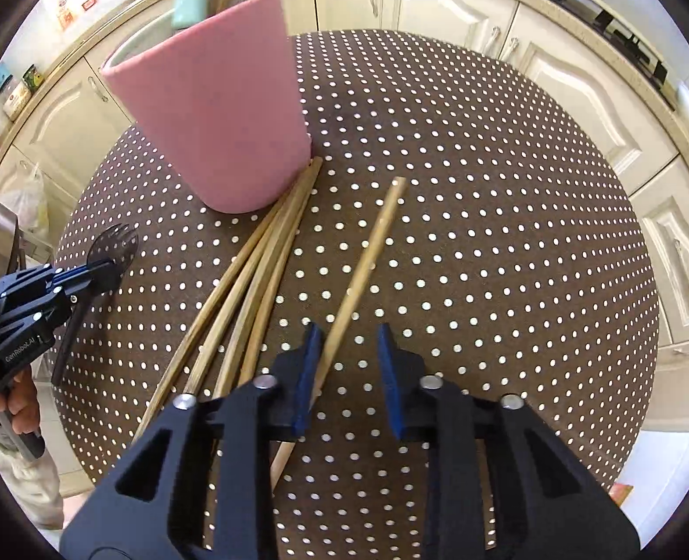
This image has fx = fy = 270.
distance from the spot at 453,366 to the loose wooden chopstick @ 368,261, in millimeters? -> About 64 mm.
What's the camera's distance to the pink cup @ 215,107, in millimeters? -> About 69 mm.
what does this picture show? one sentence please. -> it shows a gripper over a polka-dot table with wooden sticks and a pink cup on it, in what looks like a kitchen.
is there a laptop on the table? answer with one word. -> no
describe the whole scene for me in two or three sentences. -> a gripper with dark jaws and blue tips is reaching over a round table with a brown, white-dotted cover. several thin wooden sticks lie on it next to a pink cup, and another hand-held gripper is by a dark utensil on the left. cream-coloured cabinets run around the background.
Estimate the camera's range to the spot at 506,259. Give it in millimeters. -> About 127 mm.
